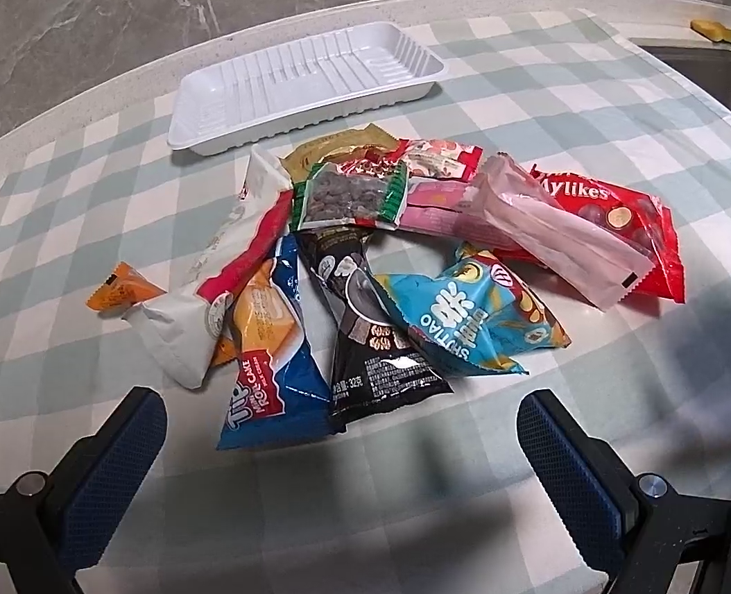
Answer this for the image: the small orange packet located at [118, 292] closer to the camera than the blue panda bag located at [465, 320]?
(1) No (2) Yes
(1) No
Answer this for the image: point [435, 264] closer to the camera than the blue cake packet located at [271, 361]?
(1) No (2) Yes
(1) No
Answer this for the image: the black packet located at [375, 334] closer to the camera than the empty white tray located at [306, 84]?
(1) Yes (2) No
(1) Yes
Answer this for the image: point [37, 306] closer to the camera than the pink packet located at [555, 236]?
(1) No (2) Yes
(1) No
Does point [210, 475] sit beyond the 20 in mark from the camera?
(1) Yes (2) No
(2) No
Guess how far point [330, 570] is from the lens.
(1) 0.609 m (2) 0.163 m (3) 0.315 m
(2) 0.163 m
